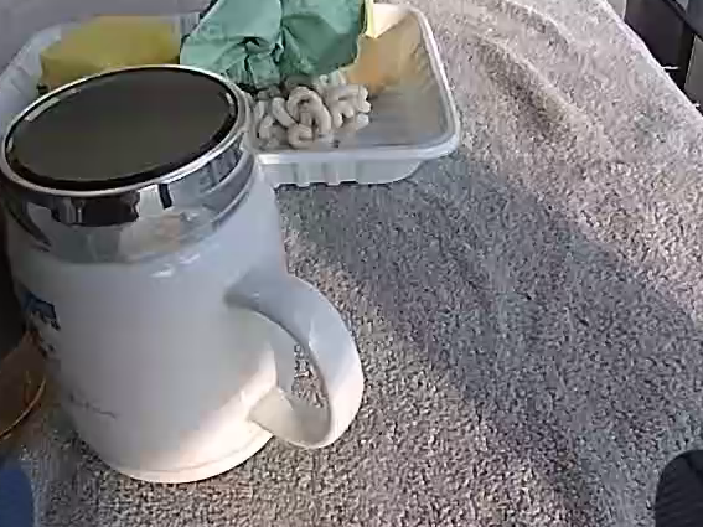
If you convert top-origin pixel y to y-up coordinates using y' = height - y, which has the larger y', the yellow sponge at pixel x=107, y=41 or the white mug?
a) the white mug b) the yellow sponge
b
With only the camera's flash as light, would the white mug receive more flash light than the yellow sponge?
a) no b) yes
b
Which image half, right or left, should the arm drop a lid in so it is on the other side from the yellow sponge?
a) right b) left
a
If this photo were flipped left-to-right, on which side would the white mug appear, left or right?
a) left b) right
b
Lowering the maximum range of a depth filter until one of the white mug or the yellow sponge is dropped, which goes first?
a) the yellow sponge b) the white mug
a
